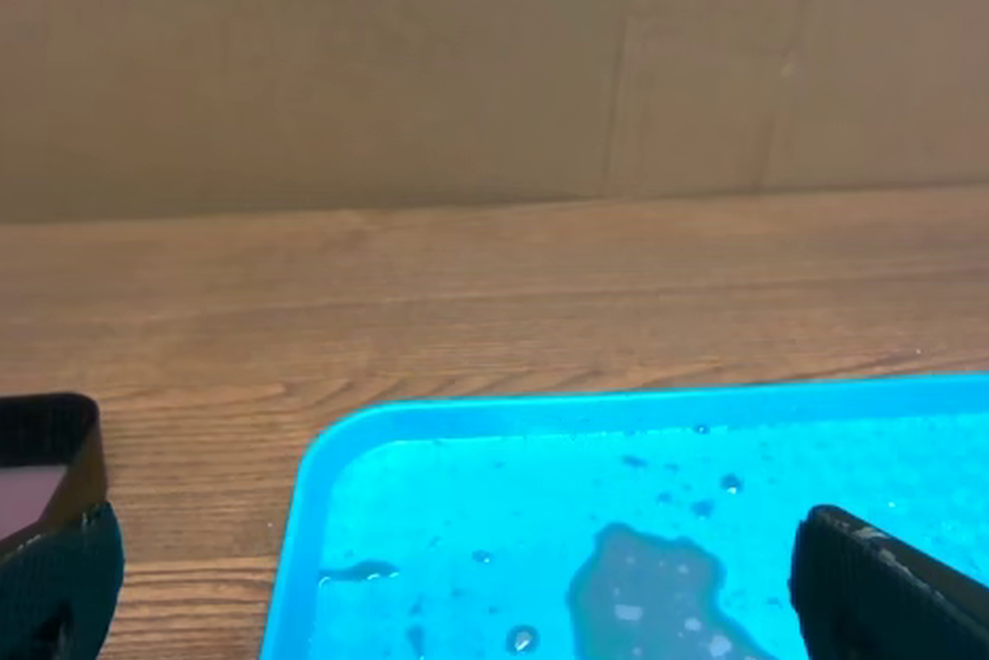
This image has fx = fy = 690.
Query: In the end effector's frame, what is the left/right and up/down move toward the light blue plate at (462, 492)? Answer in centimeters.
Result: Right 0.3 cm; down 15.1 cm.
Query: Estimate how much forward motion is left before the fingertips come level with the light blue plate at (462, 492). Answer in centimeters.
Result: 17.4 cm.
